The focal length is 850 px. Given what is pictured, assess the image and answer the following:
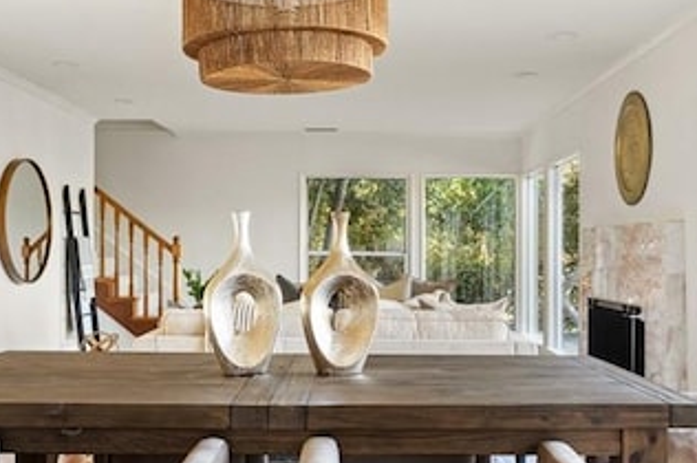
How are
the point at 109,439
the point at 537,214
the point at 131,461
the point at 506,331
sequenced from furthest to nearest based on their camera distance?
1. the point at 537,214
2. the point at 506,331
3. the point at 131,461
4. the point at 109,439

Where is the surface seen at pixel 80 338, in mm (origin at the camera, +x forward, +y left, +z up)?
(7639, 2416, -965)

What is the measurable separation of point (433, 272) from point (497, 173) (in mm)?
1395

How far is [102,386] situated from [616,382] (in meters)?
1.39

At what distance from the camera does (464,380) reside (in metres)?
2.40

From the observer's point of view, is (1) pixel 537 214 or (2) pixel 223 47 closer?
(2) pixel 223 47

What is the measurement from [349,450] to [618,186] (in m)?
4.41

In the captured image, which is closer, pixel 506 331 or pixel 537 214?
pixel 506 331

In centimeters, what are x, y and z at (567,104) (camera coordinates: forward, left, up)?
(752, -194, 112)

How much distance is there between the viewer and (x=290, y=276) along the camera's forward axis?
999 cm

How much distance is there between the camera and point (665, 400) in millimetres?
2060

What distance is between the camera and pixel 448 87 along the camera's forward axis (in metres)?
6.88

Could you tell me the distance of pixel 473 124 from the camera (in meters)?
9.01

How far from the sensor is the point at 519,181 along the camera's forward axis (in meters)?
9.99

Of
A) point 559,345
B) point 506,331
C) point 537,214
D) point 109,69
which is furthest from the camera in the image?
point 537,214

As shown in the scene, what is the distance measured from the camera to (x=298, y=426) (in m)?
2.01

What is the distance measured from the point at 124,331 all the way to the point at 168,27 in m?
5.17

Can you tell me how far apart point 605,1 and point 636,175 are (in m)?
1.50

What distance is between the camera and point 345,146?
33.0 feet

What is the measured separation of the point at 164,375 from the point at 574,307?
5.53 m

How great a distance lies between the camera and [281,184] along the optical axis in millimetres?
10054

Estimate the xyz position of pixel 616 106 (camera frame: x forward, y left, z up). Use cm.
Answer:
(609, -192, 89)

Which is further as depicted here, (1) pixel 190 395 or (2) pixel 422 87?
(2) pixel 422 87
